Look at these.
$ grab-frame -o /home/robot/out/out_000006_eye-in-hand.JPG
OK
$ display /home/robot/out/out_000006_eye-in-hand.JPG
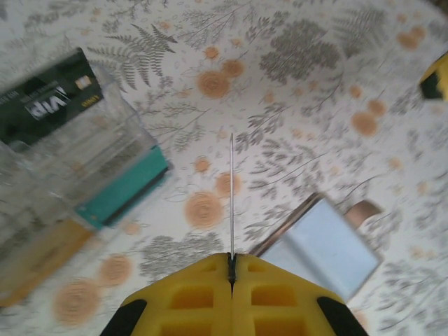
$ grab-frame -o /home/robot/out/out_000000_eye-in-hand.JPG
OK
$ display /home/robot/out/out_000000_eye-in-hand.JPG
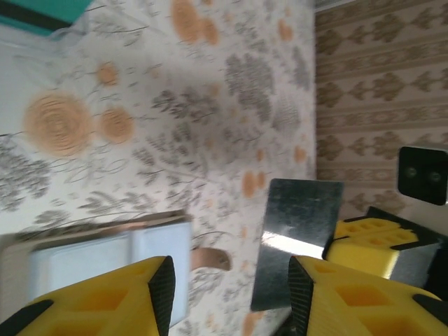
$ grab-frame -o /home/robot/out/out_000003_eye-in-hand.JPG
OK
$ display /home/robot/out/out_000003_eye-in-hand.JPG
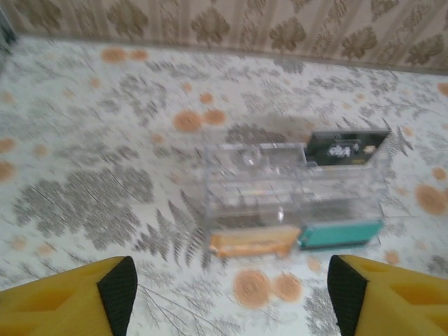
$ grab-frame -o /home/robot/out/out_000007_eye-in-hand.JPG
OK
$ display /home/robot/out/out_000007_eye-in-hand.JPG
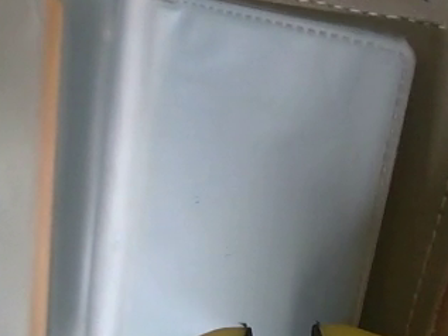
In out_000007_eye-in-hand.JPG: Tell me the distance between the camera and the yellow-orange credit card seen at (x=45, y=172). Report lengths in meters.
Close to 0.123 meters.
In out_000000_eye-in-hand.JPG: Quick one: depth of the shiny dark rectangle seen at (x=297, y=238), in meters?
I'd estimate 0.165 meters.
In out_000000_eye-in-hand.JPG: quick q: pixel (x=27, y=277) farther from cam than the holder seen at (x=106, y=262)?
No.
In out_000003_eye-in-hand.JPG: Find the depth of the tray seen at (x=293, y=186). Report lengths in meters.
Somewhere near 0.365 meters.
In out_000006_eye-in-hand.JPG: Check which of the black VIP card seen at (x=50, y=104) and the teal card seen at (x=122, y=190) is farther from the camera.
The teal card, by depth.
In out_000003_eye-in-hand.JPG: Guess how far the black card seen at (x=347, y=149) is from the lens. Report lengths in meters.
Close to 0.286 meters.
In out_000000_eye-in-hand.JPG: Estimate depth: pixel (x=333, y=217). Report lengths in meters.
Roughly 0.170 meters from the viewpoint.
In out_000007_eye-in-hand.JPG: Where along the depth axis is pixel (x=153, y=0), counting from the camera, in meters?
Around 0.104 meters.
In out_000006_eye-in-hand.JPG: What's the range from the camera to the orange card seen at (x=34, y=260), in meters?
0.224 meters from the camera.
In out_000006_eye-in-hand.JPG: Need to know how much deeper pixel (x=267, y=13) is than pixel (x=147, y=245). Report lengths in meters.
It's 0.162 meters deeper.
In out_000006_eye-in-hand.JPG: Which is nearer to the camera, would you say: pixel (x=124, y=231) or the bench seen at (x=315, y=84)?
Pixel (x=124, y=231) is closer.
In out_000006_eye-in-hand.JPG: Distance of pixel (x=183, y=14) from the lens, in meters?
I'd say 0.409 meters.
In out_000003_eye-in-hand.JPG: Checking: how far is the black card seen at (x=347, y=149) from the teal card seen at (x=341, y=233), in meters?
I get 0.093 meters.
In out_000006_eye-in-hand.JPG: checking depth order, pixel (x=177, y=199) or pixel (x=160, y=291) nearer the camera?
Pretty sure it's pixel (x=160, y=291).
